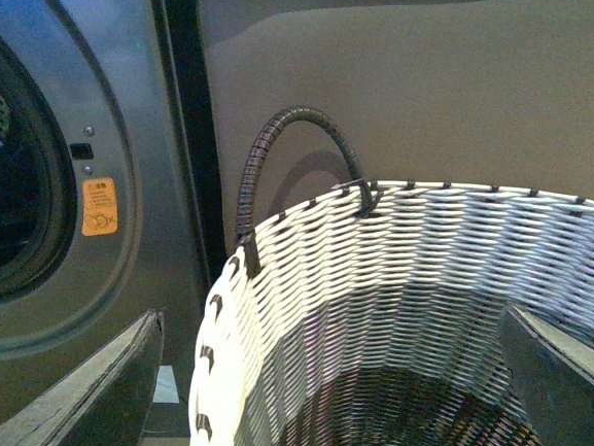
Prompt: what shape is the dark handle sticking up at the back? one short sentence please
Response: it's a curved arch, like an upside-down u.

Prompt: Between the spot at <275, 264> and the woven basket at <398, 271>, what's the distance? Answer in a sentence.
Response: The actual distance between the spot at <275, 264> and the woven basket at <398, 271> is close to 15.1 cm.

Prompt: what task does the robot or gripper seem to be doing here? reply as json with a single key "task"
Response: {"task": "handling laundry, reaching toward a basket near a front-loading machine"}

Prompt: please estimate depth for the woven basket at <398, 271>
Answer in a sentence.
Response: Along the camera's viewing axis, the woven basket at <398, 271> is 41.0 cm out.

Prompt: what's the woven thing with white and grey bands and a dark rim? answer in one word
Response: basket

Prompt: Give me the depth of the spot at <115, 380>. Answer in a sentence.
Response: The spot at <115, 380> is at a depth of 7.5 cm.

